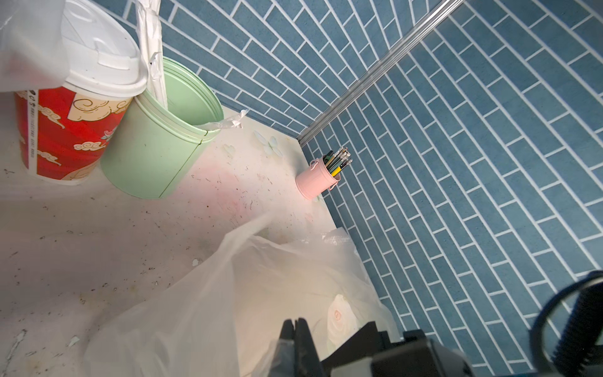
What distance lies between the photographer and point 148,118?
0.232 m

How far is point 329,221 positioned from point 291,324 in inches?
26.51

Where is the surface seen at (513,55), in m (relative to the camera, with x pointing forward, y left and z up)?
(0.552, -0.570, 0.360)

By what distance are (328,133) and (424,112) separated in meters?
0.335

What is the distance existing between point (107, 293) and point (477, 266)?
0.799 meters

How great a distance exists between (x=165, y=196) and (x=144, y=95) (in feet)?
0.534

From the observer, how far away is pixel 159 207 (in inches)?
12.99

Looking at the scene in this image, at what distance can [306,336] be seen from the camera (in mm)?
81

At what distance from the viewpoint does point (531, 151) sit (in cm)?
52.6

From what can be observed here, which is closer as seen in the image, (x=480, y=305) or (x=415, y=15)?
(x=480, y=305)

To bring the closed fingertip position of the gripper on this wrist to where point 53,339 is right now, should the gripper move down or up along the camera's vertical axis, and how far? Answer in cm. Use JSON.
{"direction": "down", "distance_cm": 7.1}

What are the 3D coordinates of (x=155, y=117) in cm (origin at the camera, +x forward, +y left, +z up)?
(23.1, 15.2, 8.7)

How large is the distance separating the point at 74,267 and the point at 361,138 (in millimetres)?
794

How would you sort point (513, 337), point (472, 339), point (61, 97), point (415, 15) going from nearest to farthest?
point (61, 97) → point (513, 337) → point (472, 339) → point (415, 15)

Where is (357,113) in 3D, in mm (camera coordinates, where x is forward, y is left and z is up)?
(794, -238, 313)

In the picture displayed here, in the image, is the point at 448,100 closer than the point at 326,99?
Yes

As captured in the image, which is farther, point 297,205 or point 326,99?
point 326,99

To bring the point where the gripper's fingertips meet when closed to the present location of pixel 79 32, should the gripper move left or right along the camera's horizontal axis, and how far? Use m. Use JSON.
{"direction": "left", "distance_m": 0.166}

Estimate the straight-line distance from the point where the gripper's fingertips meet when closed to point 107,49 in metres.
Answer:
0.244

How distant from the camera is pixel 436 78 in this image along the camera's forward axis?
0.650 metres

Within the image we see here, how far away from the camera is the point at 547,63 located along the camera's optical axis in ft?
1.698

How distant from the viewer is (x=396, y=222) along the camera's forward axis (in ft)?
2.332

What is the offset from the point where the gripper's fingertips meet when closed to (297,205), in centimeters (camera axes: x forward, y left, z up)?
(54.2, -0.7, 4.1)

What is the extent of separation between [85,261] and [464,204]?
813mm

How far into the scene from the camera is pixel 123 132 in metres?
0.249

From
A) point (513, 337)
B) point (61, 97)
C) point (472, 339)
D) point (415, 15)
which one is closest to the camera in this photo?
point (61, 97)

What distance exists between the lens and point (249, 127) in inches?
25.06
